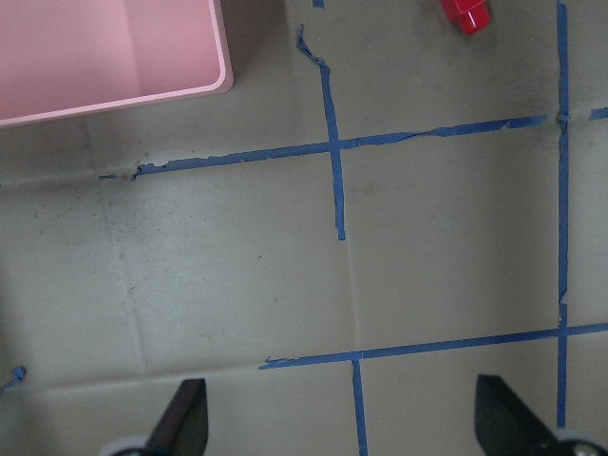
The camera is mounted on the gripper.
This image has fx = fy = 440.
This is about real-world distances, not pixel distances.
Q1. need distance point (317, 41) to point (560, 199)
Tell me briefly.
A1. I'd say 305 millimeters.

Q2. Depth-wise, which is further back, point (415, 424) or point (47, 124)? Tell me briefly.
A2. That's point (415, 424).

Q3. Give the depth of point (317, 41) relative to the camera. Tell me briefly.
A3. Approximately 438 millimeters.

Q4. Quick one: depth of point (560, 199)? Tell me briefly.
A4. Depth: 473 millimeters.

